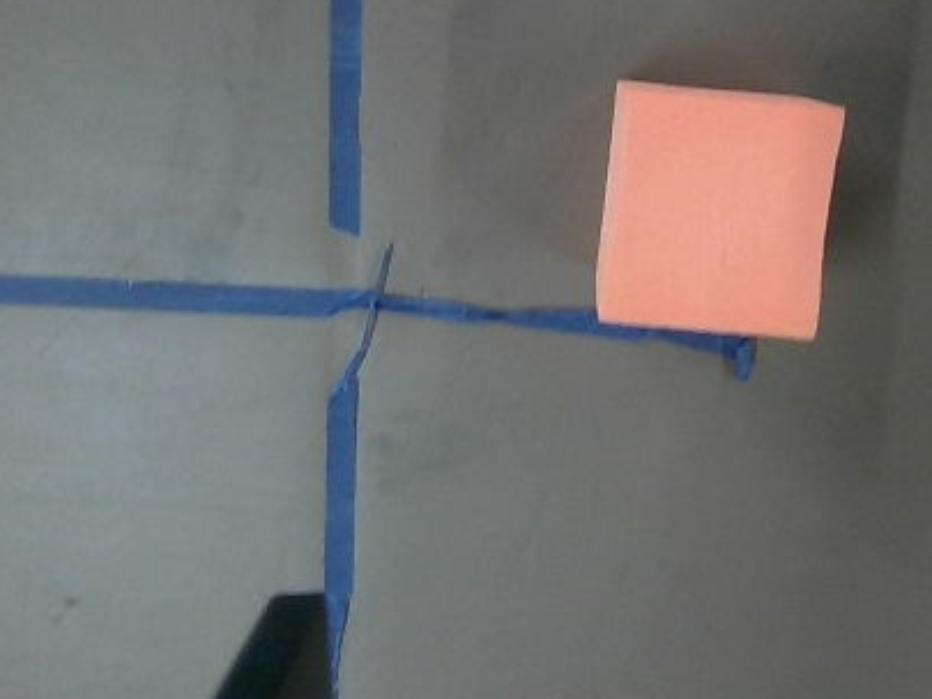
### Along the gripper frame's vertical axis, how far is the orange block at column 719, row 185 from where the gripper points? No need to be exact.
Up by 6 centimetres.

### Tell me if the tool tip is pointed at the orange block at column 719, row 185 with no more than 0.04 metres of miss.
No.

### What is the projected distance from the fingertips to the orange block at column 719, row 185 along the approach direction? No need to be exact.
About 13 centimetres.

